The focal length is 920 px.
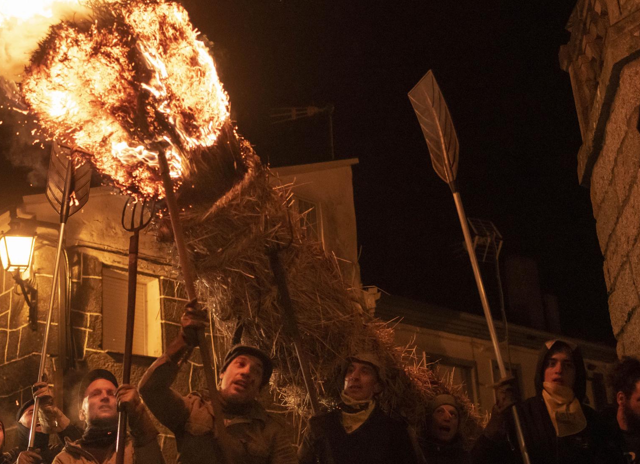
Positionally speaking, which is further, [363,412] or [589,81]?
[589,81]

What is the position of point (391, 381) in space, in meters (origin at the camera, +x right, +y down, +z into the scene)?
(0.65, 1.35, 8.35)

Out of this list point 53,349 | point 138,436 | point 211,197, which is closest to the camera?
point 138,436

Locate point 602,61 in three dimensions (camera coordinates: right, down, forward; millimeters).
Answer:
(2114, -1277, 6974)

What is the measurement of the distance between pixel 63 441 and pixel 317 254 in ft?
10.1

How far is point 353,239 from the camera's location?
16714 millimetres

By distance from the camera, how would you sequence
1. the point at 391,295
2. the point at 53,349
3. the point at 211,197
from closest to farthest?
the point at 211,197, the point at 53,349, the point at 391,295

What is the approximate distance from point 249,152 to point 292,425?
6433mm

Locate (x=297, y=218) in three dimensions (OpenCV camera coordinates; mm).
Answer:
(-181, -107, 7502)

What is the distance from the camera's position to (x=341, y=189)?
16727 millimetres

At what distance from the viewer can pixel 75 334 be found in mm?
11471

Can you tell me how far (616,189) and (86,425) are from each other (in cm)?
414

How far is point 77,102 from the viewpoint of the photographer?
551cm

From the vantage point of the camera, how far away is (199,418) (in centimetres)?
508

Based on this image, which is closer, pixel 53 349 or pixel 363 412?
pixel 363 412

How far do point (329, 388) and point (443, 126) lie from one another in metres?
2.73

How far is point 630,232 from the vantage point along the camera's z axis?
656 cm

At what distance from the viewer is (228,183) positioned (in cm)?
677

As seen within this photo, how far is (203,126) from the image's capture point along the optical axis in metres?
6.04

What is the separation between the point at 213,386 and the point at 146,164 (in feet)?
5.02

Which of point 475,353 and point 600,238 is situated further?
point 475,353

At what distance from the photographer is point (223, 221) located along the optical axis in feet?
22.4

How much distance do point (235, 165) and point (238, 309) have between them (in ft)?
4.05
